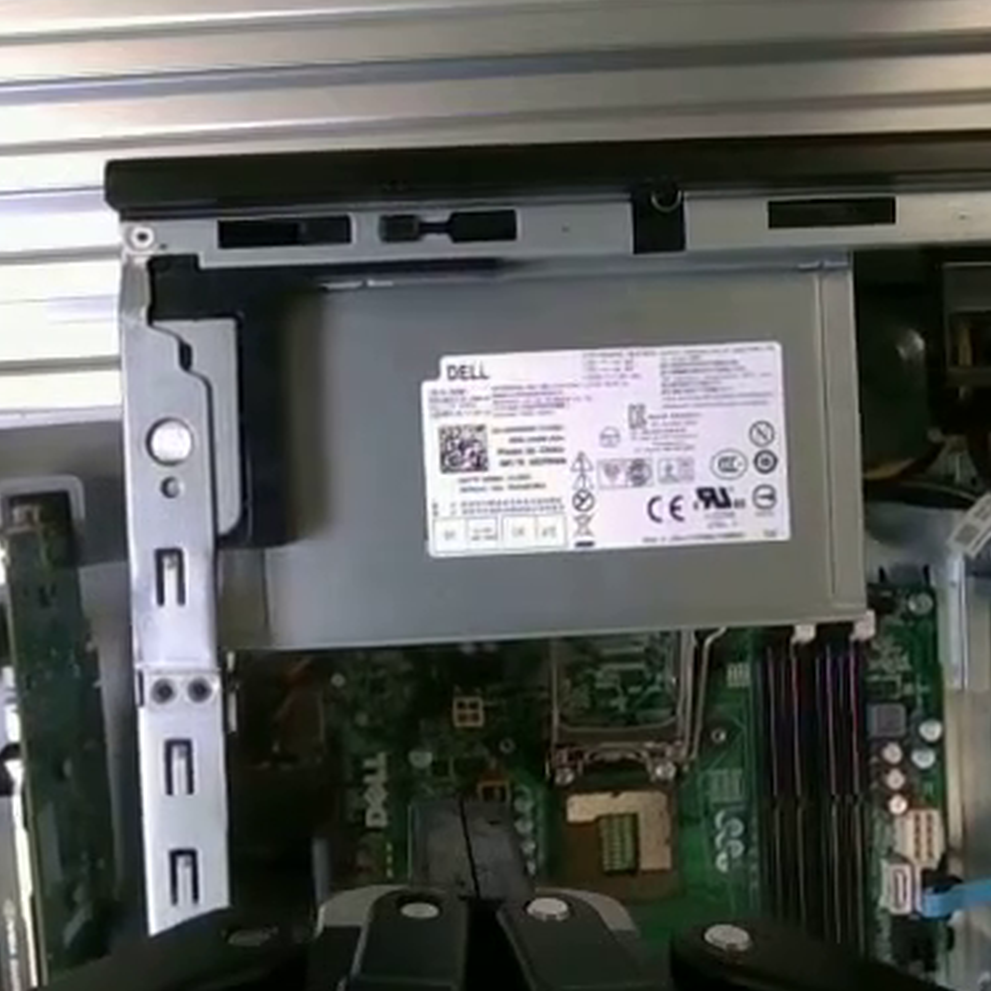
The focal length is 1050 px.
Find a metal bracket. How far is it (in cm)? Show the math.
Position in the image: (165, 398)
Endpoints: (130, 592), (214, 589)
Size in pixels = √((214 - 130)² + (592 - 589)²) = 84 px
Real size ≈ 1.7 cm
Distance = focal length · real size / size in pixels = 1050 · 1.7 / 84 = 21.2 cm
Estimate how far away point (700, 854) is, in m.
0.368
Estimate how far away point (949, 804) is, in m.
0.380
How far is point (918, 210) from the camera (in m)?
0.214
